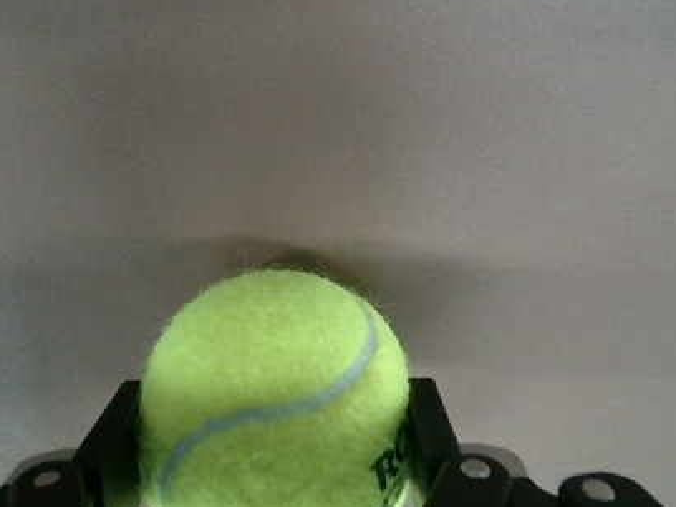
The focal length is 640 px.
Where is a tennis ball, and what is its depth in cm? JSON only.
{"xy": [274, 398], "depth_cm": 12.0}
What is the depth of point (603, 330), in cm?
17.6
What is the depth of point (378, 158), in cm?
15.6
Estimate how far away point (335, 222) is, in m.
0.163
